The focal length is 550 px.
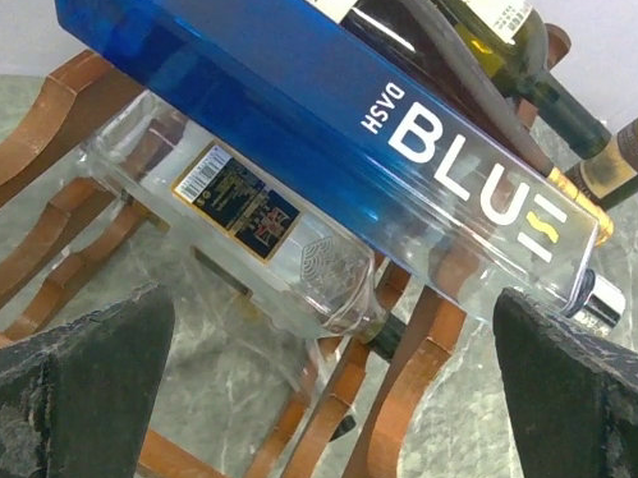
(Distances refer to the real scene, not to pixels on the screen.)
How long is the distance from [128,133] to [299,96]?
0.458 feet

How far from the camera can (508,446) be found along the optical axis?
0.551 meters

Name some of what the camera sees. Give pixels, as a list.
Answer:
- clear glass bottle [248,210]

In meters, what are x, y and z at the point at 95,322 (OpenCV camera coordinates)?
(-0.045, 0.017, 0.114)

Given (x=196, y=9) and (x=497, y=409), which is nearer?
(x=196, y=9)

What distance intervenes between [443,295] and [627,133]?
478 mm

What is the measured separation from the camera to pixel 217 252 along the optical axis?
1.118ft

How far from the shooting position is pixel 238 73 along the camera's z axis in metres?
0.235

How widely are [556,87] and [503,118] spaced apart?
0.342 feet

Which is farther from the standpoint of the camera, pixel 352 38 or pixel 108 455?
pixel 352 38

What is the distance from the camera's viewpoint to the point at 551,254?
0.808 ft

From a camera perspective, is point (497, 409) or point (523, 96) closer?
point (523, 96)

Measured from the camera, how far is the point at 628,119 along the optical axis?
2.997ft

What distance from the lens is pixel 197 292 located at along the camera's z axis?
50.3 cm

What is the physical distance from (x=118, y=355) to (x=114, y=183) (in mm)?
248

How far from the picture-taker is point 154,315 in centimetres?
13.7

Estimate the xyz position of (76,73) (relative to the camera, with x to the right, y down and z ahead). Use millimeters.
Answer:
(-107, -73, 249)

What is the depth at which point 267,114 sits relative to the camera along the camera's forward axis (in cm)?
24.4
